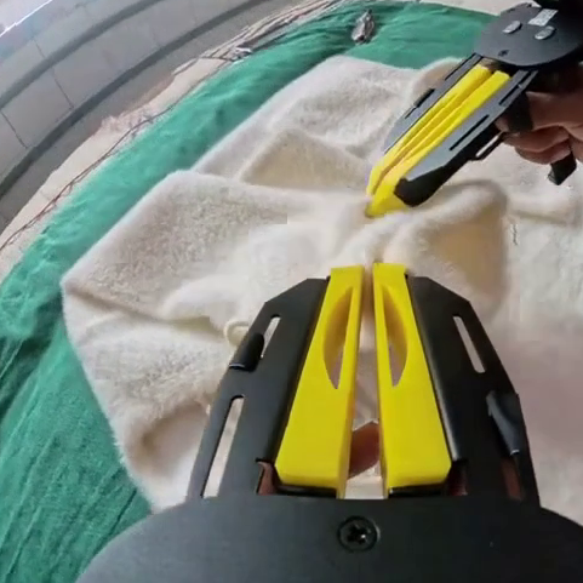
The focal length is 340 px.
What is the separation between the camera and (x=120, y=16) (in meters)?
0.991

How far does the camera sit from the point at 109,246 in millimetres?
364

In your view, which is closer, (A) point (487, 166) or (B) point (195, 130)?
(A) point (487, 166)

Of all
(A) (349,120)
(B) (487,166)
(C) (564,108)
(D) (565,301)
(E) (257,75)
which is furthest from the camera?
(E) (257,75)

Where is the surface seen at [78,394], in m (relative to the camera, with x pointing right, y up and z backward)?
(-0.241, -0.112, -0.339)

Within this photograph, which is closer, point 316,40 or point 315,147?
point 315,147

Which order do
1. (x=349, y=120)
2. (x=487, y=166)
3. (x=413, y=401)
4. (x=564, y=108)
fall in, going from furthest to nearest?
(x=349, y=120) → (x=487, y=166) → (x=564, y=108) → (x=413, y=401)

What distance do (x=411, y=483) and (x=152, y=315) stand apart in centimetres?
31.8

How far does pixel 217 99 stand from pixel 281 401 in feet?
2.066

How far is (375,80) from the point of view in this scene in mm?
453

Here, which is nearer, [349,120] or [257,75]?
[349,120]

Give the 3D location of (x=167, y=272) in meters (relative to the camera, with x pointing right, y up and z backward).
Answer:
(-0.129, 0.019, -0.347)

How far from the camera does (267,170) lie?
359 mm

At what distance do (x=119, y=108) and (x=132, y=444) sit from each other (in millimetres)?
1380

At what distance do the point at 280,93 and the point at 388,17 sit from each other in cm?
49.8

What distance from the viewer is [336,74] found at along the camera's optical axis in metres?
0.483

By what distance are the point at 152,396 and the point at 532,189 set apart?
43.4 cm

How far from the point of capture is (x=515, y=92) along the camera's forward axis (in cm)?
12.5

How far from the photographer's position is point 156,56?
120.5 centimetres

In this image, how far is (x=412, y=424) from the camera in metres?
0.069

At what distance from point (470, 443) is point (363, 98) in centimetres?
49.0

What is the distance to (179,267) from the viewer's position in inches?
13.64

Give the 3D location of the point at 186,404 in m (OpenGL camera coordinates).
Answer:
(-0.091, -0.094, -0.278)
